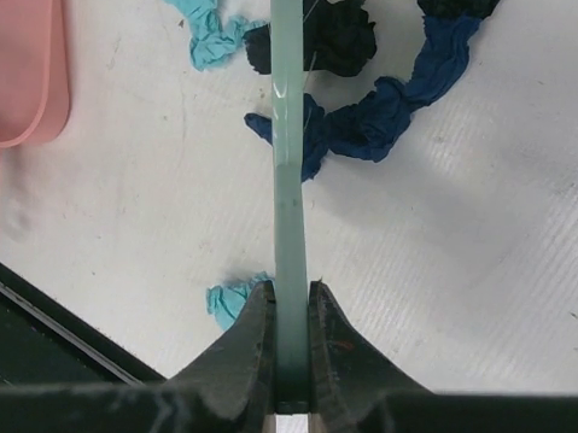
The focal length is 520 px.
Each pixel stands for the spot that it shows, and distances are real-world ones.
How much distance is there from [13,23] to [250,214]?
231mm

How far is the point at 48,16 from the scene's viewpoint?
35.5cm

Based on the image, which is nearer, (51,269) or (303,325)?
(303,325)

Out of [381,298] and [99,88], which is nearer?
[381,298]

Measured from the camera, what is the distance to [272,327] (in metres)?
0.10

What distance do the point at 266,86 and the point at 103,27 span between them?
12.9cm

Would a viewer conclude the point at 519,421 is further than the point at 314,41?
No

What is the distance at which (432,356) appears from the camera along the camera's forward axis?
0.985ft

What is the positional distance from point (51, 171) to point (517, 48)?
326 mm

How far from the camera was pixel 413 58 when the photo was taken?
28.1 centimetres

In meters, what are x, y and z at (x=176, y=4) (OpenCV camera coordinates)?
(-0.067, -0.126, 0.313)

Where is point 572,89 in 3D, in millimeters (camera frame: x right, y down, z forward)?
(140, -62, 254)

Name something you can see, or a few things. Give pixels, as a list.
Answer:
- brush handle [290, 177]

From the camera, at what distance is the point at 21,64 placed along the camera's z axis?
38.8cm

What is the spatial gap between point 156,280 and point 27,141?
0.13 metres

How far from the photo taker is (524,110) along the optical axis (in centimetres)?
26.4

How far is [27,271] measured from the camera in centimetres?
41.9

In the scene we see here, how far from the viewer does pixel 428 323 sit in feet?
0.98
